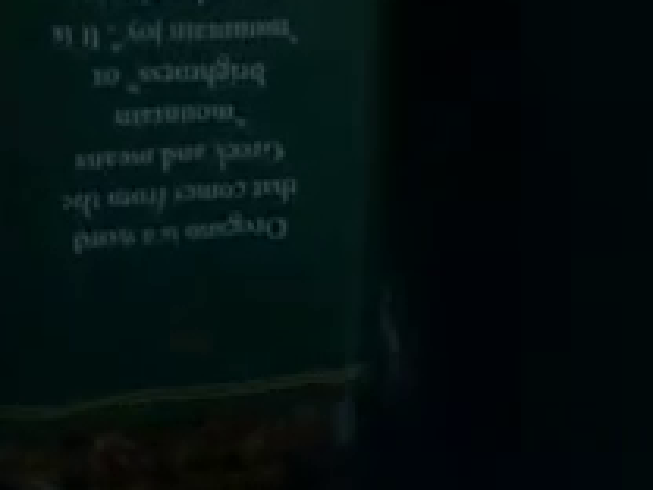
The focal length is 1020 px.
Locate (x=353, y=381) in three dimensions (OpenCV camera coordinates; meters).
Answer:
(0.002, 0.012, 0.095)

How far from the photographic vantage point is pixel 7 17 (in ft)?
0.262

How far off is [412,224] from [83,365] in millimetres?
53

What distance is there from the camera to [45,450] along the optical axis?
85 mm

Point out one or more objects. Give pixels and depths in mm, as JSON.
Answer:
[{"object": "green-labelled jar", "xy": [161, 146], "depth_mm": 86}]

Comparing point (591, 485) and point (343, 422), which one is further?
point (591, 485)

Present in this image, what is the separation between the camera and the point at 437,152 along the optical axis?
12.3 centimetres

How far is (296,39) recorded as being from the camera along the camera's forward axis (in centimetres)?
8.9

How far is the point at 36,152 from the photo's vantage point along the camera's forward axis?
82mm

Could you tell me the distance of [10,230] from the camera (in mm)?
82

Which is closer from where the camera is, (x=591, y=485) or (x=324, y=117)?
(x=324, y=117)

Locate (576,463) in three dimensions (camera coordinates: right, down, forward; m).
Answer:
(0.026, 0.024, 0.119)

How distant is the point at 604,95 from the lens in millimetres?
106

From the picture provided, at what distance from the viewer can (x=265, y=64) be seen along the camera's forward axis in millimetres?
88

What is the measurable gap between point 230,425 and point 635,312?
43 mm
